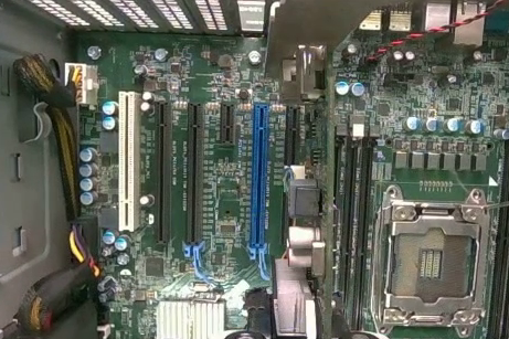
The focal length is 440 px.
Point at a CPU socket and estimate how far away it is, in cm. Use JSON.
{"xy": [430, 245], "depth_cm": 28.4}
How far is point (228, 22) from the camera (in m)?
0.241
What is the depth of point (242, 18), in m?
0.233
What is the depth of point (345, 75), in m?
0.274
